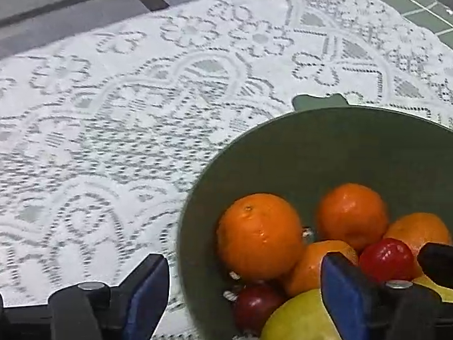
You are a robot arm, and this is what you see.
[request] open gripper how much for the orange at pixel (258,231)? Answer in inches.
[reply] 1.8 inches
[request] Depth reading at the orange at pixel (258,231)? Answer in inches.
[reply] 9.9 inches
[request] Need depth of the red fruit at pixel (258,301) from the camera. Answer in inches.
[reply] 10.3 inches
